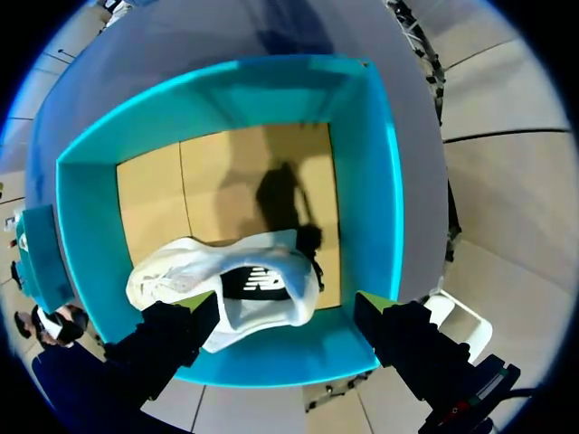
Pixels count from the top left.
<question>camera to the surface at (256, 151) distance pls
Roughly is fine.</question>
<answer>Around 24 centimeters.</answer>
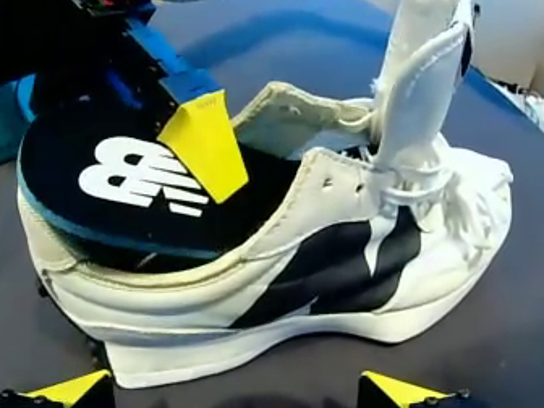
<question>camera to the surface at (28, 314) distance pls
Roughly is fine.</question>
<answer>Around 18 centimeters.</answer>
